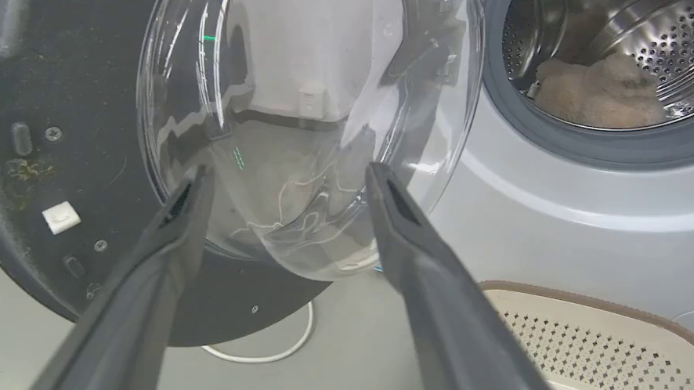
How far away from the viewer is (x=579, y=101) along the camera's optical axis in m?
0.67

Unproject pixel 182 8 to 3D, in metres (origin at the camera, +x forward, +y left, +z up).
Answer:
(0.191, 0.090, 0.103)

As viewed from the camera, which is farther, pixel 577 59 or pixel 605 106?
pixel 577 59

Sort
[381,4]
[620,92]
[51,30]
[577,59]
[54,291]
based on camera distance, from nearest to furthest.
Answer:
1. [51,30]
2. [54,291]
3. [381,4]
4. [620,92]
5. [577,59]

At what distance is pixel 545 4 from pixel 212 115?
0.79 meters

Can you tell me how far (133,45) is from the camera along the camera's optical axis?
0.19m

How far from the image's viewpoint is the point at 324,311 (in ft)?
2.42

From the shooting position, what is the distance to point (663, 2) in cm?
68.2

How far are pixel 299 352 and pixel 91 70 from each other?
0.60 m

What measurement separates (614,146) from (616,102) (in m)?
0.13

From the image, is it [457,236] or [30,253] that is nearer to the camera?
[30,253]

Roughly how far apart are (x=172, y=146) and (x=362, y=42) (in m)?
0.15

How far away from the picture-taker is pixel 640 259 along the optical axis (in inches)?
22.11

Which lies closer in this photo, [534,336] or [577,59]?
[534,336]

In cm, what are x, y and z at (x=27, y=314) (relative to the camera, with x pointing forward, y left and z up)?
(72.0, 65.1, -25.1)

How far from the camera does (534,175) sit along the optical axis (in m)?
0.57

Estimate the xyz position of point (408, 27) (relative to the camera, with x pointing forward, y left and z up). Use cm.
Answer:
(28.4, -4.7, 12.6)

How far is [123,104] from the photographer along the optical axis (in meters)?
0.20

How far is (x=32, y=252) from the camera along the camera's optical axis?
18.3cm

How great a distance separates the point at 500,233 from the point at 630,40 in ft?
1.51

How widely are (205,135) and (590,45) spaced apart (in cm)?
82.1

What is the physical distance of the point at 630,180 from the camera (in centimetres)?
52.6

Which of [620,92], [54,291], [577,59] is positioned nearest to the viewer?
[54,291]
